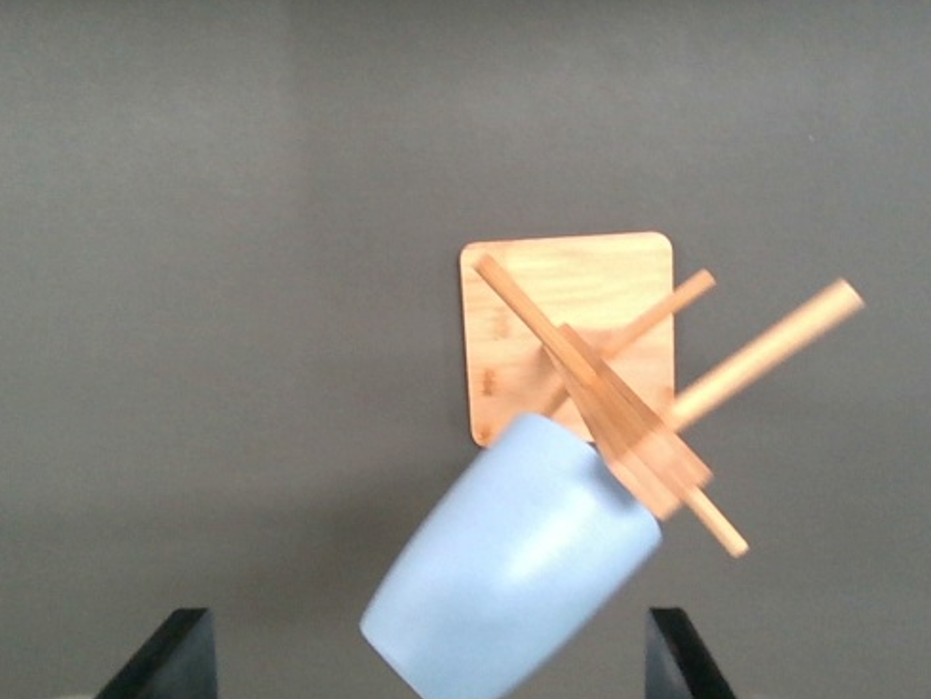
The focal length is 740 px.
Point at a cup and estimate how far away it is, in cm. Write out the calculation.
Position in the image: (537, 534)
Edges: (439, 504), (571, 635)
Span in pixels = √((571 - 439)² + (635 - 504)²) = 186 px
Physical span ≈ 7.0 cm
Depth = focal length · physical span / span in pixels = 740 · 7.0 / 186 = 27.8 cm
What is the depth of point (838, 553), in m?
0.612
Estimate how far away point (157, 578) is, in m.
0.625
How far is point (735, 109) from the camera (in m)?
0.553
